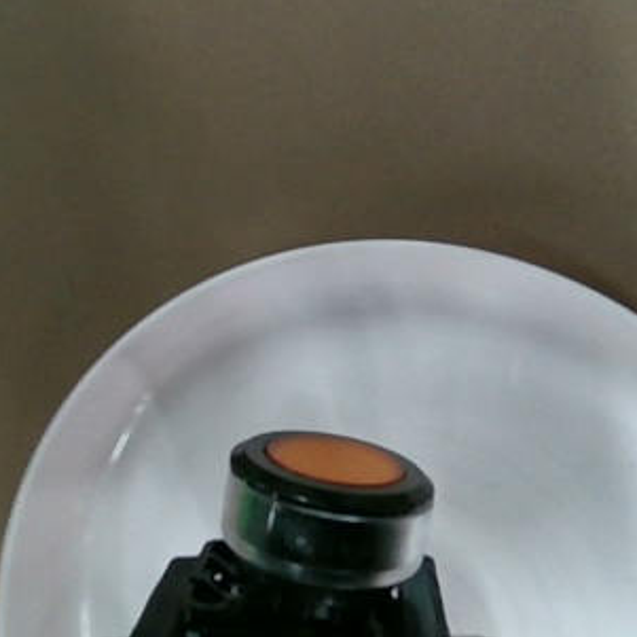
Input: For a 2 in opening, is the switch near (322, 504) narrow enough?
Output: Yes.
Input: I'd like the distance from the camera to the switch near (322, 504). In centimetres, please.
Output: 12.8 cm.
